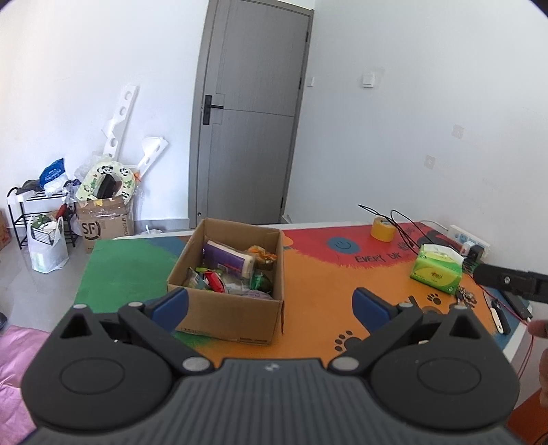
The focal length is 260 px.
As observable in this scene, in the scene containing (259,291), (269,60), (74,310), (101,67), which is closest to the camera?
(74,310)

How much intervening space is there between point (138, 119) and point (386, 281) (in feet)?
6.160

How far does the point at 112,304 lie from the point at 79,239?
1.874m

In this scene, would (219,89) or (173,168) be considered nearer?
(219,89)

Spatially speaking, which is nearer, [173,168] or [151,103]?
[151,103]

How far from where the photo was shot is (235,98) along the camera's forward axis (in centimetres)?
178.9

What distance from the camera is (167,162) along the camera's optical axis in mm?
1822

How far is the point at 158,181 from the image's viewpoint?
1864mm

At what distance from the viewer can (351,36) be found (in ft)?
4.145

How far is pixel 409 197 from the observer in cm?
107.4

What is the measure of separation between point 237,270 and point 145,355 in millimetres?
368

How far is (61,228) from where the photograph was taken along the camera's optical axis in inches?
52.50

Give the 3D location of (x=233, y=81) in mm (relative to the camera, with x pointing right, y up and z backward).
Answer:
(-291, 1146, -1719)

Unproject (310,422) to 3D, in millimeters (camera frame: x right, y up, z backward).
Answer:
(8, -39, -41)

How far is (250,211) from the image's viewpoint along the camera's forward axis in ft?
7.584

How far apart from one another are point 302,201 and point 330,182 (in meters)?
0.428

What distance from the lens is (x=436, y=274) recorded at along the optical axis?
522 millimetres
